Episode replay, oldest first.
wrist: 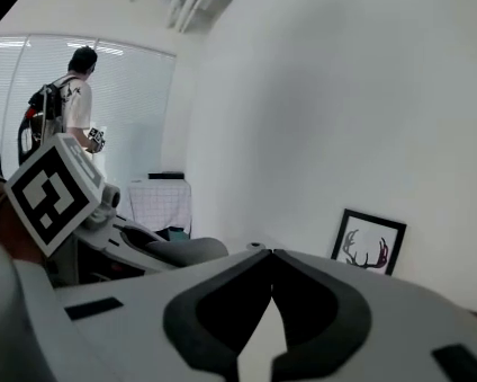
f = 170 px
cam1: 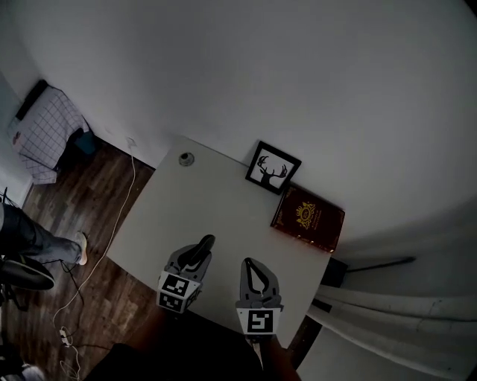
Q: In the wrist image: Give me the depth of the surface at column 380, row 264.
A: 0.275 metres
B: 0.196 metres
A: A
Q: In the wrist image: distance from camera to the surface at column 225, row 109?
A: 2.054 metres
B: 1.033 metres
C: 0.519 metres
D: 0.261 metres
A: B
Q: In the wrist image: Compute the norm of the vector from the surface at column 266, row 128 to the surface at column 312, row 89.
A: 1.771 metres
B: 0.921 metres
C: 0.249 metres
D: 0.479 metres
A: C
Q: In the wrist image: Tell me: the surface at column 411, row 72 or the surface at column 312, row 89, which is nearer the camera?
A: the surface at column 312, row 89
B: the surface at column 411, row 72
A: B
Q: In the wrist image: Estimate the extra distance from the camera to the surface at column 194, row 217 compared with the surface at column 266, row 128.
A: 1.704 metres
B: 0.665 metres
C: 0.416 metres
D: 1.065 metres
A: D
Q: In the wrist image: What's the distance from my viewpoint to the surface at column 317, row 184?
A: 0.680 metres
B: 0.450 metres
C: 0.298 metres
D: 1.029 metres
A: B
